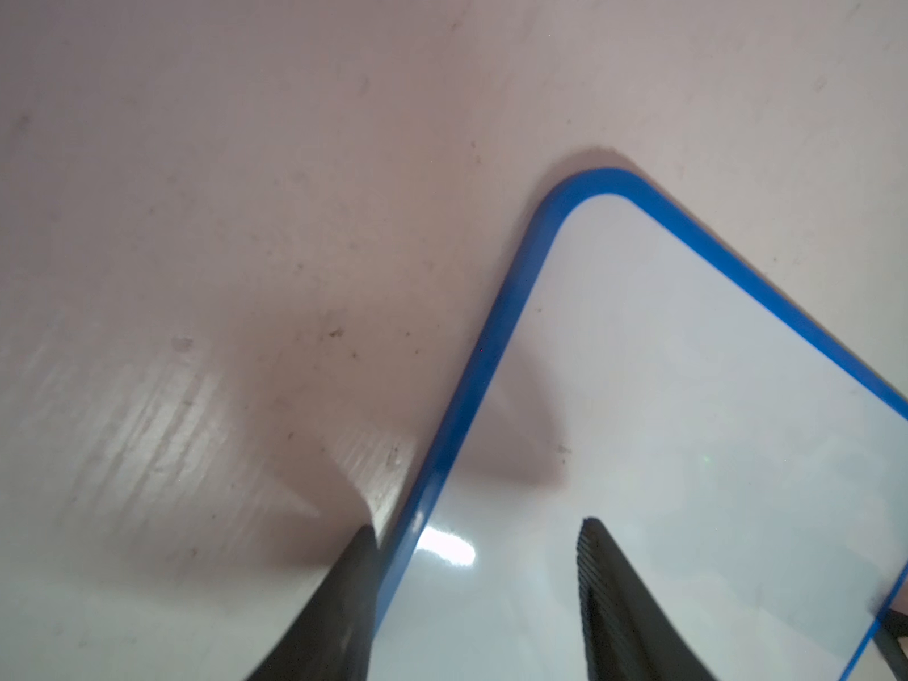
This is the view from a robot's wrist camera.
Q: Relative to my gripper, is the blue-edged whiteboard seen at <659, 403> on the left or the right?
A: right
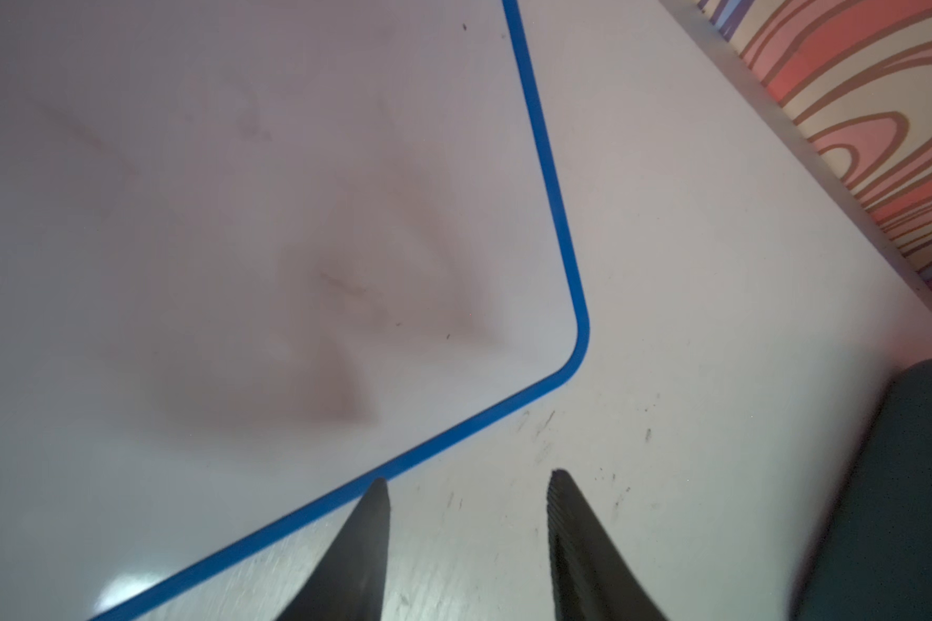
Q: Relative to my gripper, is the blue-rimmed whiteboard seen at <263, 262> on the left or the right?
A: left
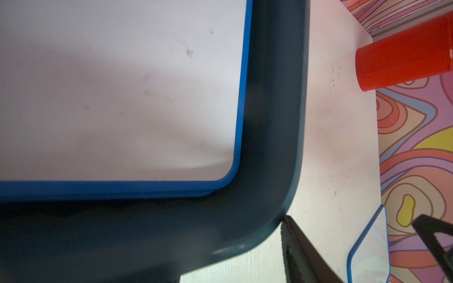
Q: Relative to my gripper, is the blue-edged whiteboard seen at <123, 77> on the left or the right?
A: left
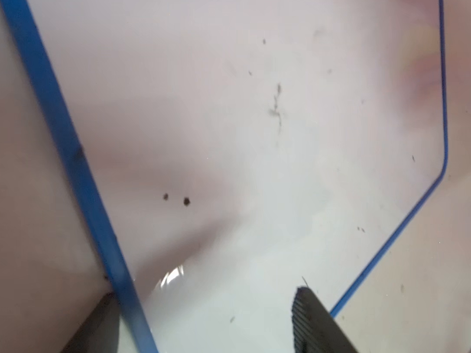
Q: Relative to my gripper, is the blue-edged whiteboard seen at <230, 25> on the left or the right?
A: right
